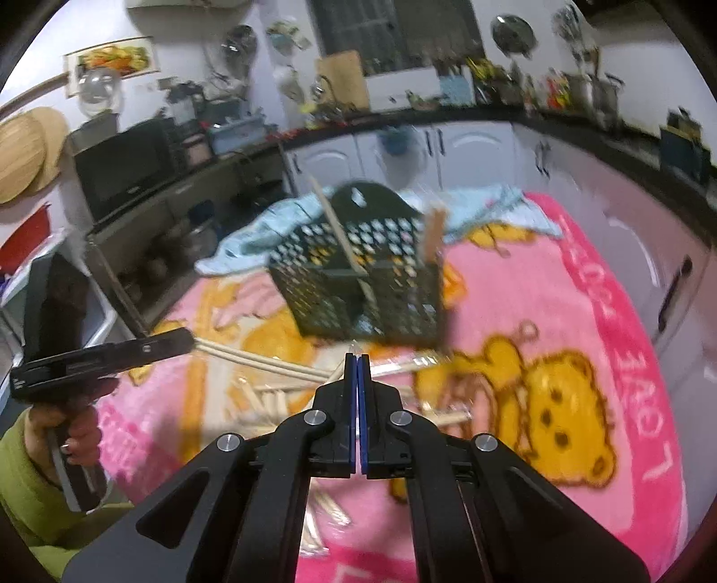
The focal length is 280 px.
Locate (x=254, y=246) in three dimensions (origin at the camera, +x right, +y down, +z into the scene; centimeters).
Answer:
(-22.3, -10.7, 57.4)

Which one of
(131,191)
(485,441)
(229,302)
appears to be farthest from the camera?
(131,191)

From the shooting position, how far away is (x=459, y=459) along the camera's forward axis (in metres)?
0.065

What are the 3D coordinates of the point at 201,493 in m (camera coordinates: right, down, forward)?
(-0.040, 0.051, 0.048)

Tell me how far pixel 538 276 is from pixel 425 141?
3.762ft

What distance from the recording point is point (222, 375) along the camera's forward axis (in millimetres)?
317

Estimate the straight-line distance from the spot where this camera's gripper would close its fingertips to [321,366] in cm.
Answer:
18.0

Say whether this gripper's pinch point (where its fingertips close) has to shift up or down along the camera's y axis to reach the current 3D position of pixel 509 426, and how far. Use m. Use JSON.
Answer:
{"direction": "down", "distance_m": 0.078}

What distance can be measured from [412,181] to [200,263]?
3.817 feet

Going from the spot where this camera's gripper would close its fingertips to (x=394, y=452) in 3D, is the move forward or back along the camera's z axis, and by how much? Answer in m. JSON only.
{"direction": "back", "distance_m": 0.061}

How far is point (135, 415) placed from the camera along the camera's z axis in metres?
0.279

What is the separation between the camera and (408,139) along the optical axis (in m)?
1.181

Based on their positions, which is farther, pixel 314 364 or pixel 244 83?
pixel 244 83

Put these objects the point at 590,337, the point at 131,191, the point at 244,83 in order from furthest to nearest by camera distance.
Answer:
the point at 244,83 → the point at 131,191 → the point at 590,337

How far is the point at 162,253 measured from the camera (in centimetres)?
98.0

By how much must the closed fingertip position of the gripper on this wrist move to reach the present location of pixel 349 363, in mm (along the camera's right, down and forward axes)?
(-4, -8, -15)

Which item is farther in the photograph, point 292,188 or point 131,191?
point 292,188

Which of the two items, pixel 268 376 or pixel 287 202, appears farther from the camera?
pixel 287 202

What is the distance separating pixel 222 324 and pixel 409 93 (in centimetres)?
183.1

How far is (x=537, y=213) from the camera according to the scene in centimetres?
45.6

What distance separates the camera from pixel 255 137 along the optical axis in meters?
1.261

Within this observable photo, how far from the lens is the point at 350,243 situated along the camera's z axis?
315 millimetres

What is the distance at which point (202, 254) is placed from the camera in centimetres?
100.5

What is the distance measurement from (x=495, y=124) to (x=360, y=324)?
1299 millimetres

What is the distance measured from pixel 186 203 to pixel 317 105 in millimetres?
1076

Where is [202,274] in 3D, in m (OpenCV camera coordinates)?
(-0.347, -0.046, 0.556)

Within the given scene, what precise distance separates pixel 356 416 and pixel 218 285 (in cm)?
51.9
